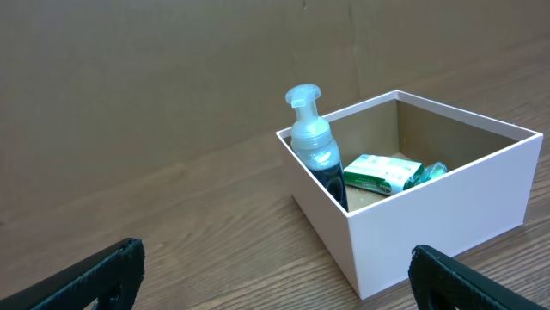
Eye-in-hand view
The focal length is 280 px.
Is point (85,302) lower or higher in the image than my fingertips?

Lower

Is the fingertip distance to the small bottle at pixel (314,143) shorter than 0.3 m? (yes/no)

Yes

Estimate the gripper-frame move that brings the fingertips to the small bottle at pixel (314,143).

0.038 m right, then 0.040 m down, then 0.187 m forward

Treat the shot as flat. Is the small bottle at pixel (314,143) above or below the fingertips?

Above

